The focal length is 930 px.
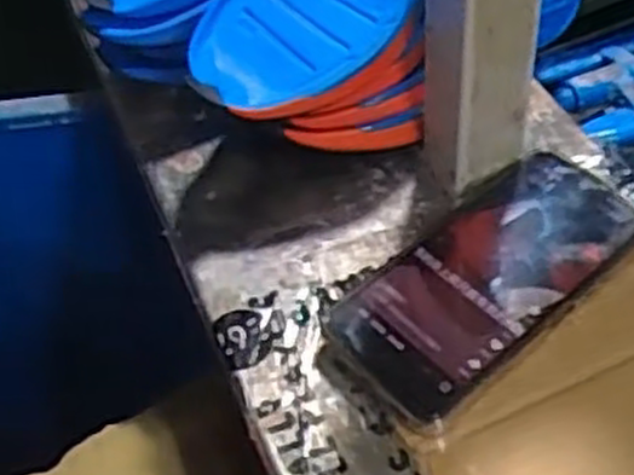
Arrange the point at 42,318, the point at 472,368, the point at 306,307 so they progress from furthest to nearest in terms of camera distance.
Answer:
the point at 42,318 → the point at 306,307 → the point at 472,368

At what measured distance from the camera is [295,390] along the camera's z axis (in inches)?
17.41

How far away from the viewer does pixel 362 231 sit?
1.636 ft

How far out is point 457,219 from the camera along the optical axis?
47.8cm

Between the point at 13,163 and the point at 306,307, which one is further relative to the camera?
the point at 13,163

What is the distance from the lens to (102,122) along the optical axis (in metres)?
0.683

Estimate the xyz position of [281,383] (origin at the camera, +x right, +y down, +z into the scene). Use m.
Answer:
(-0.017, 0.068, 0.446)

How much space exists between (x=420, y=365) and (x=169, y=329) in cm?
50.2

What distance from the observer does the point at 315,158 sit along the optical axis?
20.87 inches

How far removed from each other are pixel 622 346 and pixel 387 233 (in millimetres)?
130

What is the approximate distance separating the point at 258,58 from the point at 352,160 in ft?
0.275

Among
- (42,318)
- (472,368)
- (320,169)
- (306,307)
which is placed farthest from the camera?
(42,318)

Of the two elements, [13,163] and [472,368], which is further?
[13,163]

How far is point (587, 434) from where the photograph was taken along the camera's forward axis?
0.412 m

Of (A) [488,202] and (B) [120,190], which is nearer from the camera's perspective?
(A) [488,202]

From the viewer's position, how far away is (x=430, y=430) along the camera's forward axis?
1.362 ft

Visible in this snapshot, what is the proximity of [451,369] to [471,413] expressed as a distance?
0.83 inches

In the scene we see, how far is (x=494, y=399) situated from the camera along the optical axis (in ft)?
1.391

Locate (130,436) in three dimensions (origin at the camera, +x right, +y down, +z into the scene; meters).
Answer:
(-0.112, 0.118, 0.573)

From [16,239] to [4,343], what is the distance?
0.142 m

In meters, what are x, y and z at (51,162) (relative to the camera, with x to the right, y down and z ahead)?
(-0.207, -0.059, 0.726)

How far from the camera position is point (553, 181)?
1.589 feet

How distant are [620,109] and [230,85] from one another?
0.284 meters
